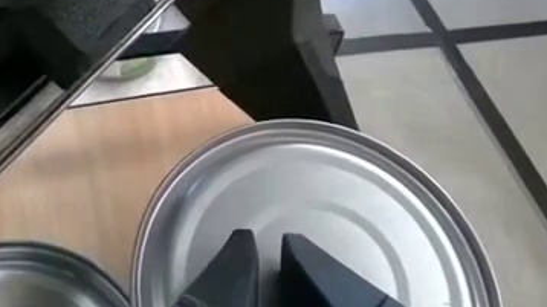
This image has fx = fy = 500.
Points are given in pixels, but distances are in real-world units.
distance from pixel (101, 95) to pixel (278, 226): 30.1 cm
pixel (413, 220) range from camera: 12.4 cm
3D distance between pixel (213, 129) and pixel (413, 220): 27.4 cm
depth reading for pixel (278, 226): 11.7 cm
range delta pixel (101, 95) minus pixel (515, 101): -127.9 cm
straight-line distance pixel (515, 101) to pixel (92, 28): 175.6 cm
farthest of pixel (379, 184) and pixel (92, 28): pixel (379, 184)
